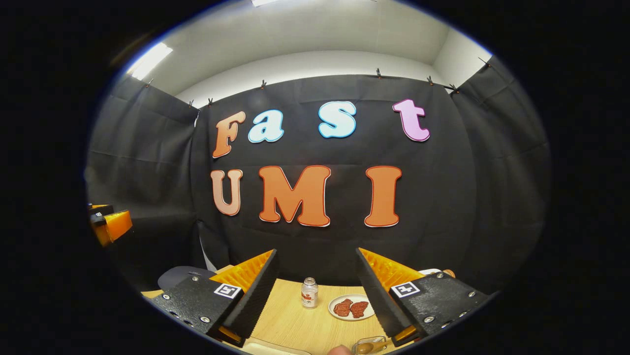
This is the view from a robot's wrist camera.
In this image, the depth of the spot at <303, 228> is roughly 72 cm.
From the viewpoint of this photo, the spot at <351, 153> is 70 cm away.
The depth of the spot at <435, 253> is 55 cm.
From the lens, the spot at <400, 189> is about 64 cm away.
